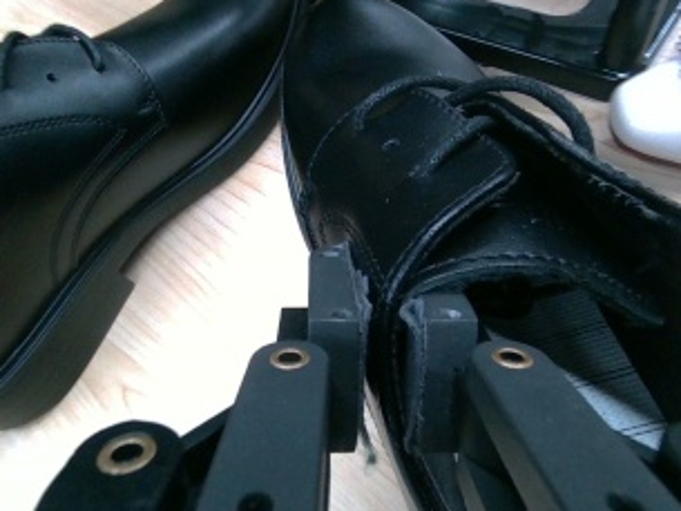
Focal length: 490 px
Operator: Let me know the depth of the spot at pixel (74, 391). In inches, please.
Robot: 8.8 inches.
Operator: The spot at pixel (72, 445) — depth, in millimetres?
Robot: 211 millimetres.
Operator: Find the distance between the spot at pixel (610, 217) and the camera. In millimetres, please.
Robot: 94 millimetres.
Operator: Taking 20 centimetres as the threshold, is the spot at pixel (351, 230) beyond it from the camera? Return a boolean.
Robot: False
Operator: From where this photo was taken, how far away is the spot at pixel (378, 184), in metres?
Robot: 0.111 metres.
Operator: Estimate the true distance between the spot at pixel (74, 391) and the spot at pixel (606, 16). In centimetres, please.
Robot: 30.1 centimetres.
